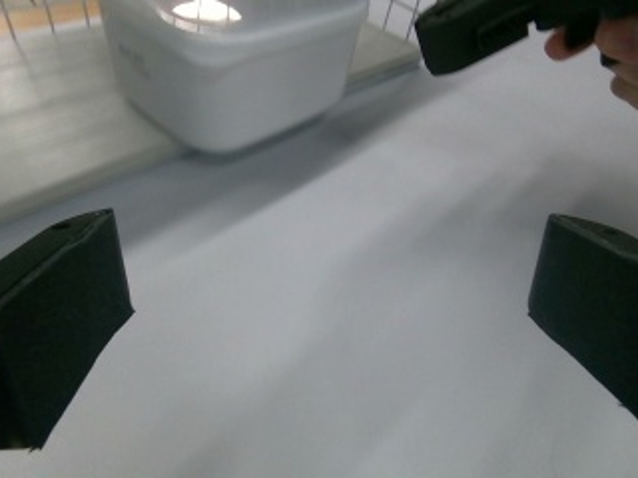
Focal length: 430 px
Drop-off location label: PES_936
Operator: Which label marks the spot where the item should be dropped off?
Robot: The item should be dropped off at the spot labelled PES_936.
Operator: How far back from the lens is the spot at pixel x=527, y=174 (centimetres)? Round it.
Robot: That's 29 cm.
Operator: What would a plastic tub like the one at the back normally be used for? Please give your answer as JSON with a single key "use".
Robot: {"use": "storing or holding things"}
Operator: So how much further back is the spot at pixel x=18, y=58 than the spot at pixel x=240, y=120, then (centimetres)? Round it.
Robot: By about 4 cm.
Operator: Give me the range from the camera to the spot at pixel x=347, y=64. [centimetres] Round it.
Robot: Estimated at 25 cm.
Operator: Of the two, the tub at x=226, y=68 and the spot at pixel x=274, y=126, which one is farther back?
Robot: The spot at pixel x=274, y=126, I'd say.
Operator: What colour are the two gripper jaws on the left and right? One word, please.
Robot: Black
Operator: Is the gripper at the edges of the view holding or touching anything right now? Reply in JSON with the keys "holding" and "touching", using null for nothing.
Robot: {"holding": null, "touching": null}
